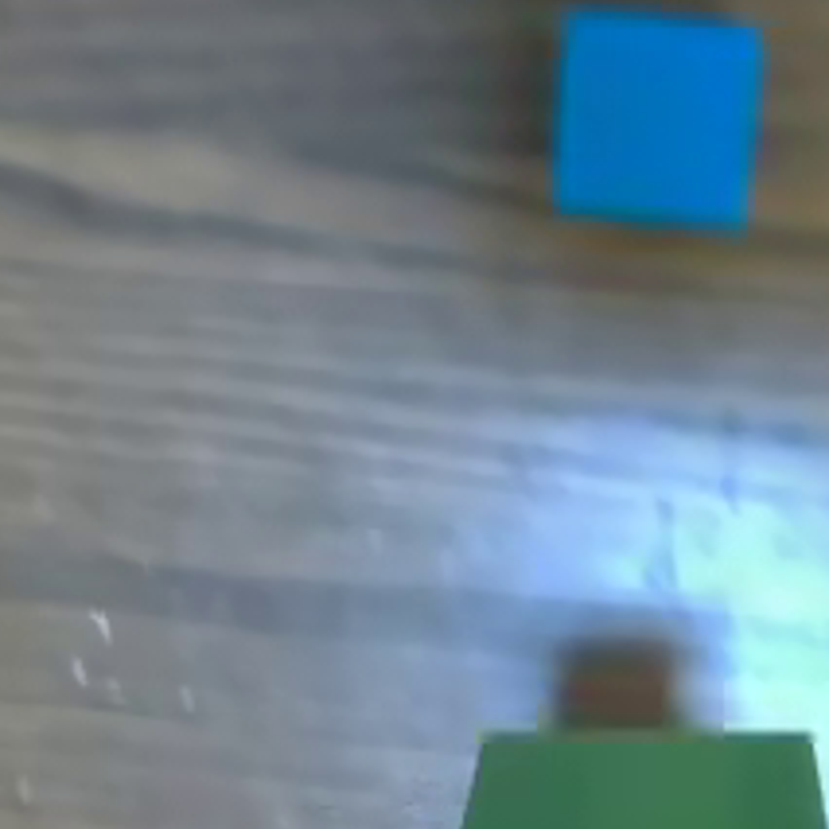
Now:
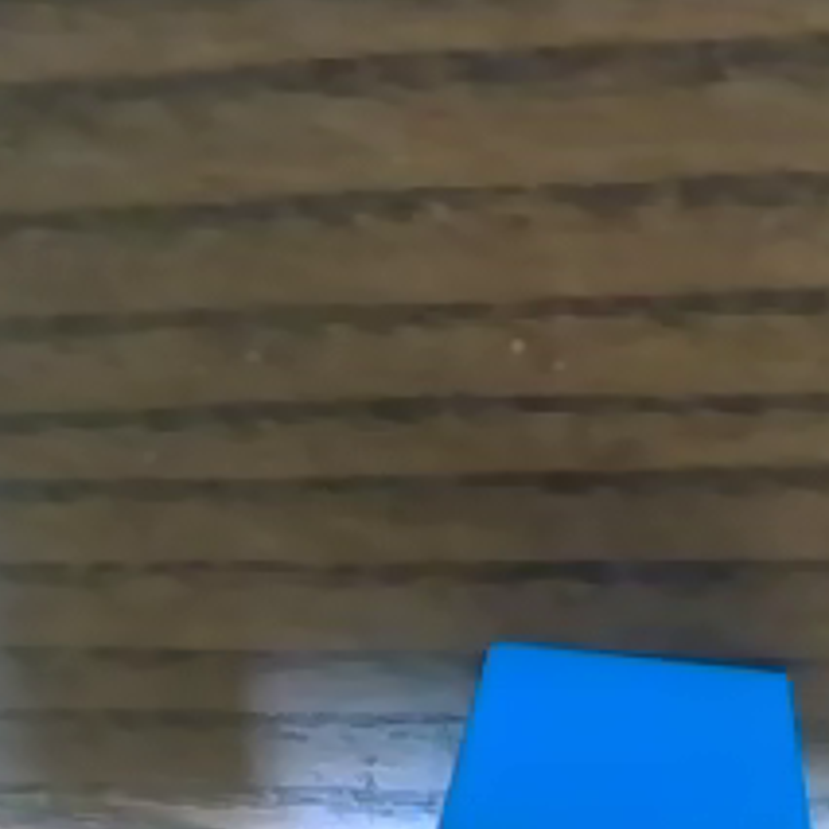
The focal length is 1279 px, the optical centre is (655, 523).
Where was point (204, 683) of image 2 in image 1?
[433, 68]
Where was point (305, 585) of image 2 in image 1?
[492, 2]
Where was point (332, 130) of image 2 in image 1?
out of view
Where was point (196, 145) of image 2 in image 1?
out of view
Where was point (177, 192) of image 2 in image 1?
out of view
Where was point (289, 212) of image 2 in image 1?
out of view
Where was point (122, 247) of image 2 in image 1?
out of view
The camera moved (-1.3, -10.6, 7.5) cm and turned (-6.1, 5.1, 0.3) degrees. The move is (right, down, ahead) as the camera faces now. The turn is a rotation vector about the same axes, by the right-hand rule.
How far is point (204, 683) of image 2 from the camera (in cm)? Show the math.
Match in image 1: (433, 68)
Lens distortion: small
Without the rotation = (433, 68) rotated by (6.1, -5.1, -0.3) degrees = (297, -102)
Parallax in y = -102 − 683 = -785 px
Pixels from centre = -102 − 523 = -625 px
Depth = (focal length × move down − pixels from centre × move ahead) ÷ parallax = (1279 × (-10.6) − (-625) × 7.5) ÷ (-785) = (-13557.4 − (-4687.5)) ÷ (-785) = -8869.9 ÷ (-785) = 11.3 cm
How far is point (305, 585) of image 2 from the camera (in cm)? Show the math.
Match in image 1: (492, 2)
Lens distortion: small
Without the rotation = (492, 2) rotated by (6.1, -5.1, -0.3) degrees = (360, -174)
Parallax in y = -174 − 585 = -759 px
Pixels from centre = -174 − 523 = -697 px
Depth = (focal length × move down − pixels from centre × move ahead) ÷ parallax = (1279 × (-10.6) − (-697) × 7.5) ÷ (-759) = (-13557.4 − (-5227.5)) ÷ (-759) = -8329.9 ÷ (-759) = 11.0 cm
